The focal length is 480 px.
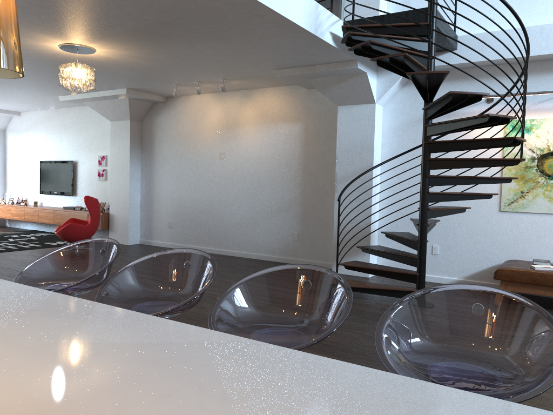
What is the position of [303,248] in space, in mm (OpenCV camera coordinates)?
(445, 688, 7974)

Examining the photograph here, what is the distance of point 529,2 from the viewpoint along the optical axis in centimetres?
612

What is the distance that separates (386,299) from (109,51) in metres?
4.70

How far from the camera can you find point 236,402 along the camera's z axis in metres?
1.04

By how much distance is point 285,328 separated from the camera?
1.83 meters

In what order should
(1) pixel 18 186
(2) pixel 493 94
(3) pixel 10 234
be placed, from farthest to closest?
(1) pixel 18 186 > (3) pixel 10 234 > (2) pixel 493 94

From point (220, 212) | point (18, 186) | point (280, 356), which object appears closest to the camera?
point (280, 356)

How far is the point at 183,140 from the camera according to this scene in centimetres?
933

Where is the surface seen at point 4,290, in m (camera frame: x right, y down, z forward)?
(-1.14, 0.35, 2.00)

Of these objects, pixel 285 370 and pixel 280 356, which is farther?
pixel 280 356

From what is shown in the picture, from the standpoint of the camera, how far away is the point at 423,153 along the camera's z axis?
5.39m

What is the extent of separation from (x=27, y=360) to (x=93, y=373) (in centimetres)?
21

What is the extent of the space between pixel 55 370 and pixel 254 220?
731 cm

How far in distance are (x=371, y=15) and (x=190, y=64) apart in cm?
270

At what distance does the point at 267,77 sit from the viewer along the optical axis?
7435 mm

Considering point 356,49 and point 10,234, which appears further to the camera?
point 10,234

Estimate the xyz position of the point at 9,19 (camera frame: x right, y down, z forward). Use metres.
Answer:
(-0.67, -0.47, 1.19)

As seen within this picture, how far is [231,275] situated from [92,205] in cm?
357

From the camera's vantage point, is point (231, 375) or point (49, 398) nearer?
point (49, 398)

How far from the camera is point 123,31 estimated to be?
536 centimetres

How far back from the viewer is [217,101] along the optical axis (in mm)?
8856

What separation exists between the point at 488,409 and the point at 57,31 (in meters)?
5.82

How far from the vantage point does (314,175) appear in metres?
7.83
